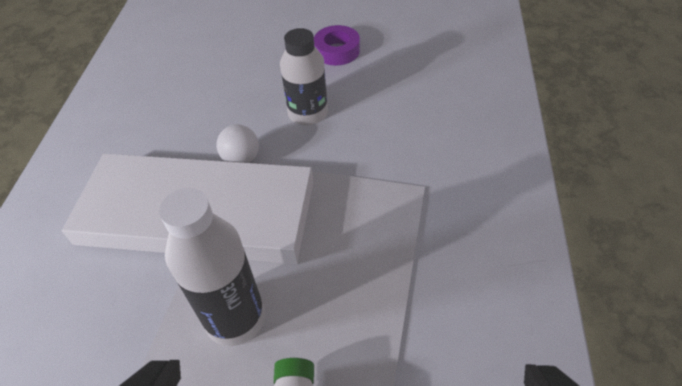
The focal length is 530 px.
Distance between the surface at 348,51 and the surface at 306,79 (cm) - 12.5 cm
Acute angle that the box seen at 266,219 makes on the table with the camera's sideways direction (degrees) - 7°
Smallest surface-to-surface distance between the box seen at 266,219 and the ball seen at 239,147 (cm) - 0.4 cm
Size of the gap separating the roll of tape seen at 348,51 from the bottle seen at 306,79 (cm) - 6.2 cm
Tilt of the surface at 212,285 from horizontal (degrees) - 90°
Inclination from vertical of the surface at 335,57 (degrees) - 1°
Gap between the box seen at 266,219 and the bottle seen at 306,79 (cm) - 8.5 cm
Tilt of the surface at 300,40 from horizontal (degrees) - 0°
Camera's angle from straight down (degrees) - 38°
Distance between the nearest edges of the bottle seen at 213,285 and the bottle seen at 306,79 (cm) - 21.1 cm
